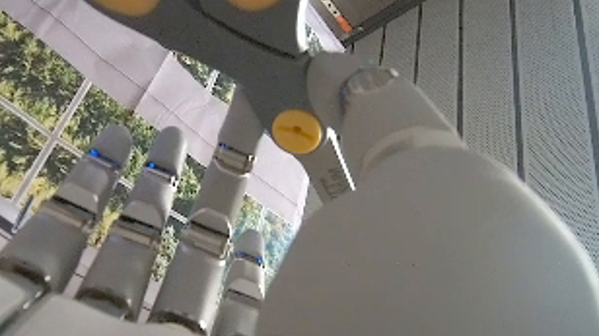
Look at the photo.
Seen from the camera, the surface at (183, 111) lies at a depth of 81.7 cm.
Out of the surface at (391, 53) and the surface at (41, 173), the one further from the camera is the surface at (391, 53).
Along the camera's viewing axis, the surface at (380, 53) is 235.1 cm out.
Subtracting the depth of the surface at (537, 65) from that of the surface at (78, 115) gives -103.1 cm.
